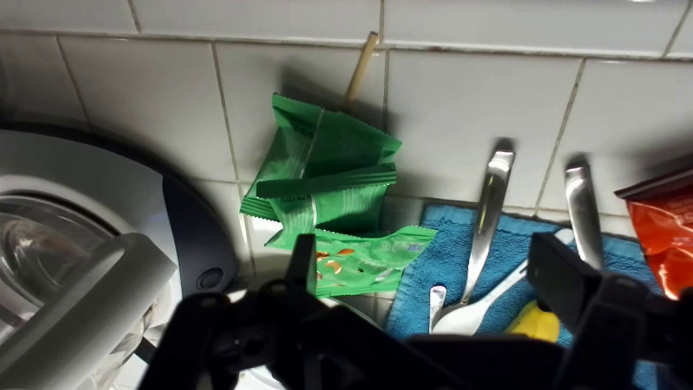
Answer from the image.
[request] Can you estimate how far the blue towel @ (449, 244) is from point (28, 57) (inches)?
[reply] 13.0 inches.
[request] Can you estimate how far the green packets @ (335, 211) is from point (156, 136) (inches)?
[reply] 6.2 inches.
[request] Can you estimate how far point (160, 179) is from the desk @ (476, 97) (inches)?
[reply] 9.0 inches.
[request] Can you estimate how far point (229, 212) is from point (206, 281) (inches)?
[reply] 2.4 inches.
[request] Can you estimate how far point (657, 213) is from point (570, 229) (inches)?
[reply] 2.1 inches.
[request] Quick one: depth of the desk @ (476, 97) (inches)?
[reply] 9.5 inches.
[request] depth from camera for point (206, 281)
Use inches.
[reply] 13.0 inches.
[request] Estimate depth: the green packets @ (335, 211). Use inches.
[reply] 9.6 inches.
